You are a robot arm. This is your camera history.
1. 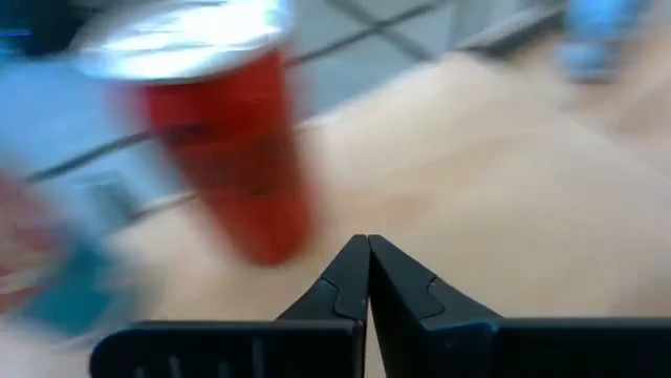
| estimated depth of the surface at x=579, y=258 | 0.182 meters. |
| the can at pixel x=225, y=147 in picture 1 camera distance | 0.112 meters. |
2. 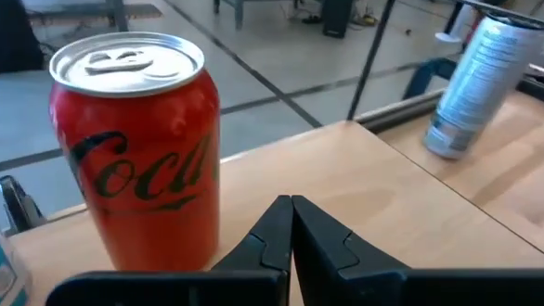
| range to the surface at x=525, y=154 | 0.399 meters. |
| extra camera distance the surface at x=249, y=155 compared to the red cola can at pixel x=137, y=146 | 0.164 meters. |
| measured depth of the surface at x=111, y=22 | 2.735 meters. |
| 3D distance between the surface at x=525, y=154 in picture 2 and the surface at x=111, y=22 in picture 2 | 3.194 meters. |
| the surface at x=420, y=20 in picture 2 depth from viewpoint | 4.110 meters. |
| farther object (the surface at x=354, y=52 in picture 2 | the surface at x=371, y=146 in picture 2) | The surface at x=354, y=52 in picture 2. |
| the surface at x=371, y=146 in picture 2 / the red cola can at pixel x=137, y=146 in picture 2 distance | 0.242 meters. |
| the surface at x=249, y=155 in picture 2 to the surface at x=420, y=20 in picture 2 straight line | 4.696 meters. |
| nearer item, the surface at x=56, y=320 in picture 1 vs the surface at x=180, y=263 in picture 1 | The surface at x=56, y=320 in picture 1. |
